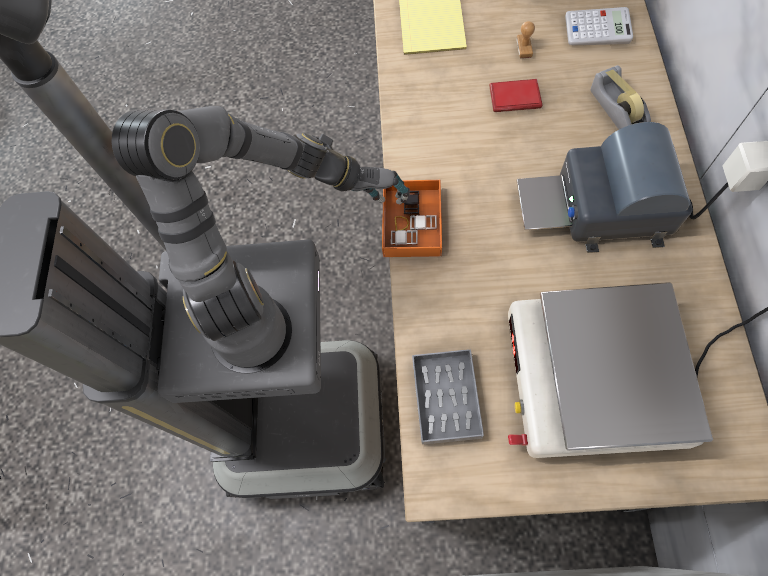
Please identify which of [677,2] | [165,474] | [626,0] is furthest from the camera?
[165,474]

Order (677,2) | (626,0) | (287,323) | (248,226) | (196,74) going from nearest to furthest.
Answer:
(287,323) < (677,2) < (626,0) < (248,226) < (196,74)

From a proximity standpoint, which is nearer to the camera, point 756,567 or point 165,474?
point 756,567

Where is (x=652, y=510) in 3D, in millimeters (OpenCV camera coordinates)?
(759, 629, 1713)

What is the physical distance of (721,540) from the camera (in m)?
1.323

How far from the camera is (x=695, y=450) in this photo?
3.472ft

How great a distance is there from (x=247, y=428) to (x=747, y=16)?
1441mm

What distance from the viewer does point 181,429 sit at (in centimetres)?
127.9

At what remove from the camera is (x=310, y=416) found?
5.532 feet

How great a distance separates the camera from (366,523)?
1797 mm

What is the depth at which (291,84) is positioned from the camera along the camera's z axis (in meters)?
2.474

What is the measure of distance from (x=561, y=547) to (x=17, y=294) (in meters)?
1.556

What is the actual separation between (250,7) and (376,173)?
1929mm

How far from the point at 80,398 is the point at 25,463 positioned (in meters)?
0.250

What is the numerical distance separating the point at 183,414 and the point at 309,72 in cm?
171.9

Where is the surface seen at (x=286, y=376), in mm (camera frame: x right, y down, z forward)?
(-171, 155, 1064)

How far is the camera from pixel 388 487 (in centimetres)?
183.3

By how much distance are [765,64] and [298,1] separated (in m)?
2.105

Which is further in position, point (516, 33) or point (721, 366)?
point (516, 33)

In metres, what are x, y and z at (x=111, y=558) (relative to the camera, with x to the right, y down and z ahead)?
(-0.813, 0.807, 1.806)

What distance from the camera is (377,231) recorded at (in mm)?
2180

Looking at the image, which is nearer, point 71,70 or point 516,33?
point 516,33

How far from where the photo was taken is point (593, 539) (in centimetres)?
173.9
